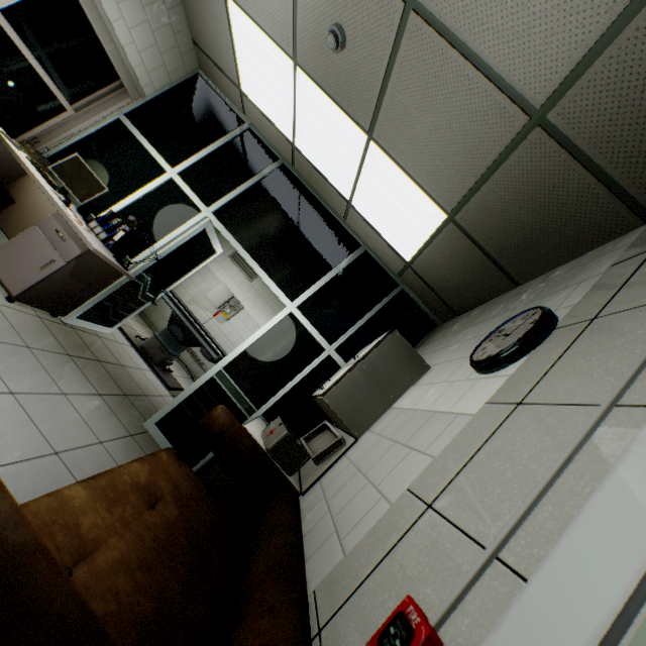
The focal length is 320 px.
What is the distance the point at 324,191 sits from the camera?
406 cm

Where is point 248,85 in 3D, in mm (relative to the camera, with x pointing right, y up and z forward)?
(-871, 2790, 3791)

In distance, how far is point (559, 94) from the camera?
1629 millimetres

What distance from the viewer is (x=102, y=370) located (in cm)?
350

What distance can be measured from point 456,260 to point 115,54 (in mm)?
4401

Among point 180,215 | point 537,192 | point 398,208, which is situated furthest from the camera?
point 180,215

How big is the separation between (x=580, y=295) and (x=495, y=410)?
0.81m

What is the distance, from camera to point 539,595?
0.56 metres

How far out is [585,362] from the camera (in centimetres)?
107

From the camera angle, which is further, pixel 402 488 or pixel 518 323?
pixel 518 323

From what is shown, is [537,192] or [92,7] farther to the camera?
[92,7]

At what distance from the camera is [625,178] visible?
164 cm

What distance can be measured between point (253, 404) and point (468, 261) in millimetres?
2621

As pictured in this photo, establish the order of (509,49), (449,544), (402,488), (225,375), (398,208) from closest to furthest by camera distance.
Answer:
(449,544) < (402,488) < (509,49) < (398,208) < (225,375)

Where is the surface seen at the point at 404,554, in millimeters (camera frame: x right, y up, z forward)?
(240, -685, 956)

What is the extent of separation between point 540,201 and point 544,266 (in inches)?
20.5

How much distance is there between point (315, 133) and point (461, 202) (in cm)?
180

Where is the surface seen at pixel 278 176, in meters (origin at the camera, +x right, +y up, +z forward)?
(-0.59, 1.93, 4.25)

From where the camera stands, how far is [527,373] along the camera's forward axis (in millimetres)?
1310

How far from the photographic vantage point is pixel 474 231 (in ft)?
8.60

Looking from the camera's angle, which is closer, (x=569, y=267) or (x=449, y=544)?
(x=449, y=544)

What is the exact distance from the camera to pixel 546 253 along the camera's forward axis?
88.9 inches

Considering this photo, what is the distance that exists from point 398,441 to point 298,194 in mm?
3461
